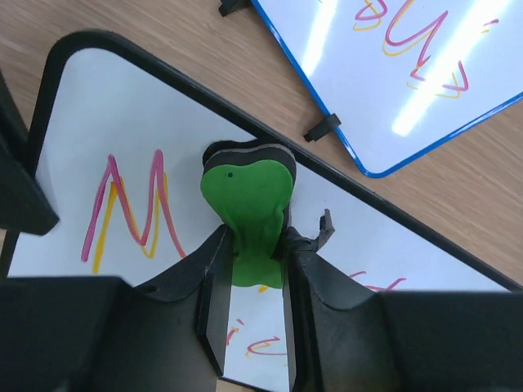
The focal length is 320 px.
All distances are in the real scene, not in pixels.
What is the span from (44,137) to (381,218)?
0.160 m

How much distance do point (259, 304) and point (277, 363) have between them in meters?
0.077

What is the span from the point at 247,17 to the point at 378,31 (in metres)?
0.125

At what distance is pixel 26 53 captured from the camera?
0.242m

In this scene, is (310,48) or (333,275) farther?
(310,48)

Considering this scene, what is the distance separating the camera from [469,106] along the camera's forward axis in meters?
0.297

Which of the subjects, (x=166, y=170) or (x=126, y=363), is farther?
(x=166, y=170)

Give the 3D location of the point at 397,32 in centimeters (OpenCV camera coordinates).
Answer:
(12.2, -14.8, 28.8)

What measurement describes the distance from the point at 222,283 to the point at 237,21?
288 mm

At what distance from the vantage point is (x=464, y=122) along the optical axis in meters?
0.301

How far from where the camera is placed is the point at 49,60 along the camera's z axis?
0.118m

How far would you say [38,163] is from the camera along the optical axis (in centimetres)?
14.2

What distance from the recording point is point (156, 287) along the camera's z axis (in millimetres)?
76

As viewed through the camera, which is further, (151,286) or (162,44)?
(162,44)

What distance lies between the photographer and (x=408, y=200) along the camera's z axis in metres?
0.385

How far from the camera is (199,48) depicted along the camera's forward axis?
0.967ft

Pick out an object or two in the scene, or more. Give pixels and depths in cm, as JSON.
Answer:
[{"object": "green eraser", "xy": [249, 191], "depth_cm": 12.3}, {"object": "whiteboard", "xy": [98, 123], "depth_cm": 13.2}]

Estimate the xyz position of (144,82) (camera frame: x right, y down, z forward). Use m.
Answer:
(-0.046, -0.043, 0.123)
